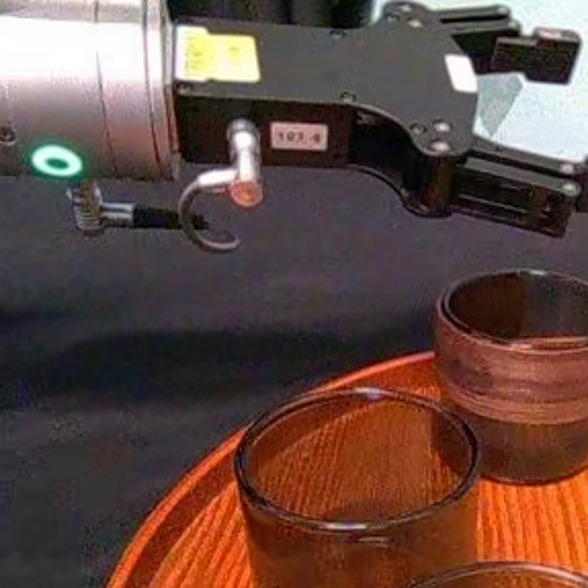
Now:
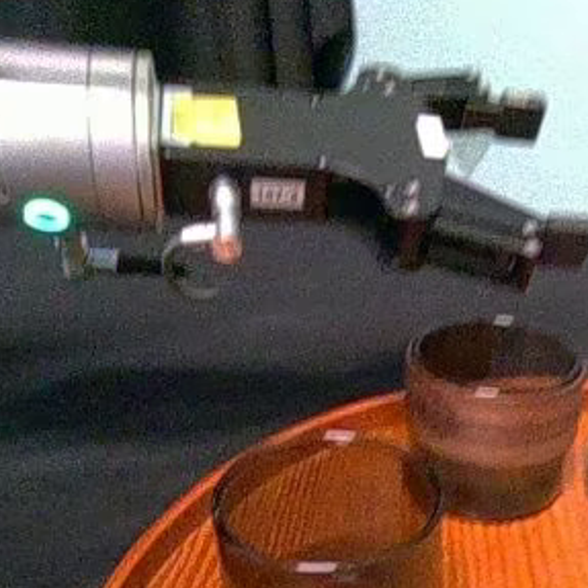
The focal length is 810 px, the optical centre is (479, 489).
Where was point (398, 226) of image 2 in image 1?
[427, 168]
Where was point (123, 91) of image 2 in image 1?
[134, 25]
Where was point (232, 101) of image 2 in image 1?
[249, 38]
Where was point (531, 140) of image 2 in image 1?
[566, 78]
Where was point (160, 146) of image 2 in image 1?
[174, 83]
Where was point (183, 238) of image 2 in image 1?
[200, 182]
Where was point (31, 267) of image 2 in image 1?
[43, 228]
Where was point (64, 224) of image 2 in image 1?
[75, 170]
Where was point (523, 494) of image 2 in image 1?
[559, 455]
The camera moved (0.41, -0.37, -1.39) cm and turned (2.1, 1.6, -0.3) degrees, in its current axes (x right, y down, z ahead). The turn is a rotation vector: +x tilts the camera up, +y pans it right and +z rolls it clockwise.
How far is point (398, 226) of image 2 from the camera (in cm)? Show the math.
Same point in image 1: (427, 168)
Lens distortion: small
Corrected for the turn = (427, 168) rotated by (-2.1, -1.6, 0.3) degrees = (407, 201)
Parallax in y = 201 − 226 = -25 px
Pixels from centre = 201 − 489 = -288 px
Depth = (focal length × move down − pixels from centre × move ahead) / parallax = (810 × (-0.37) − (-288) × (-1.39)) / (-25) = (-299.7 − 400.32) / (-25) = -700.02 / (-25) = 28.0 cm
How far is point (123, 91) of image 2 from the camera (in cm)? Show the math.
Same point in image 1: (134, 25)
Lens distortion: too large to triangulate
Estimated depth ≈ 25.8 cm
